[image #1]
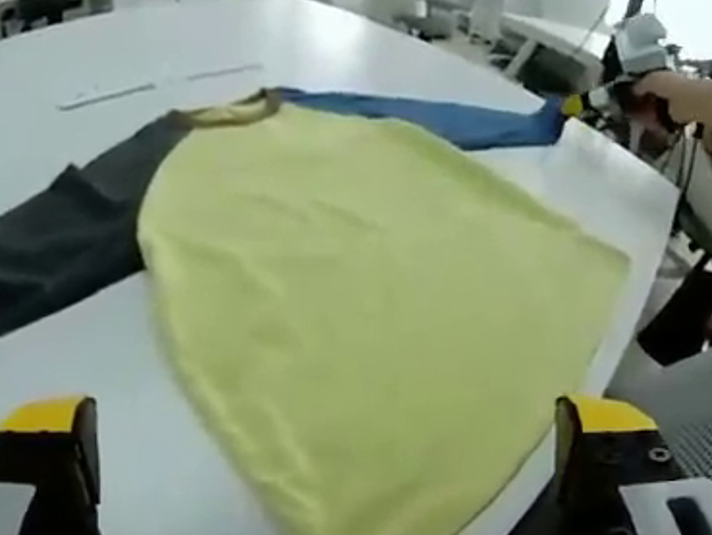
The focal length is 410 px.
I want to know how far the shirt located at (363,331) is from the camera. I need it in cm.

The camera is 24.3 cm from the shirt located at (363,331).

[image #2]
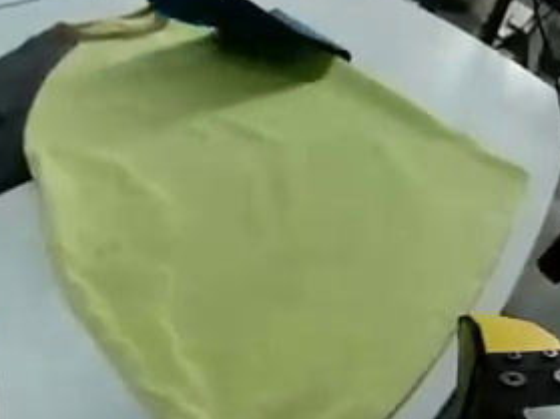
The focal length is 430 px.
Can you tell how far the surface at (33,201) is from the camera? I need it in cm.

It's roughly 22.9 cm from the lens.

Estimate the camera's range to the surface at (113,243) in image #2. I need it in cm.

22.4 cm, roughly.

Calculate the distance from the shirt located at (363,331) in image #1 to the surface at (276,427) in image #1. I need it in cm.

Somewhere around 7.9 cm.

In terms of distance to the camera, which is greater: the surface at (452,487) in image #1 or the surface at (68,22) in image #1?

My answer is the surface at (68,22) in image #1.

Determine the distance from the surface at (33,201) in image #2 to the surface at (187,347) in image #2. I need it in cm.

About 13.1 cm, straight-line.

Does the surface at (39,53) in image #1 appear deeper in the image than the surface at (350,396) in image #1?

Yes.

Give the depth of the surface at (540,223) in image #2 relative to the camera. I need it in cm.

It's 33.1 cm away.

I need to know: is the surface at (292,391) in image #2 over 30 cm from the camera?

No.

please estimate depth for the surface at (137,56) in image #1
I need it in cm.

It's 51.5 cm away.

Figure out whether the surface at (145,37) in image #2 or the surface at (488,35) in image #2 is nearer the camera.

The surface at (145,37) in image #2 is nearer.

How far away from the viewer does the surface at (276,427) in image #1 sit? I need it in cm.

Roughly 19.3 cm.

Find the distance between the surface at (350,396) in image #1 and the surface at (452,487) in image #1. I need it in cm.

Around 7.4 cm, point to point.

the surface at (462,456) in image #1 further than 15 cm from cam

Yes.

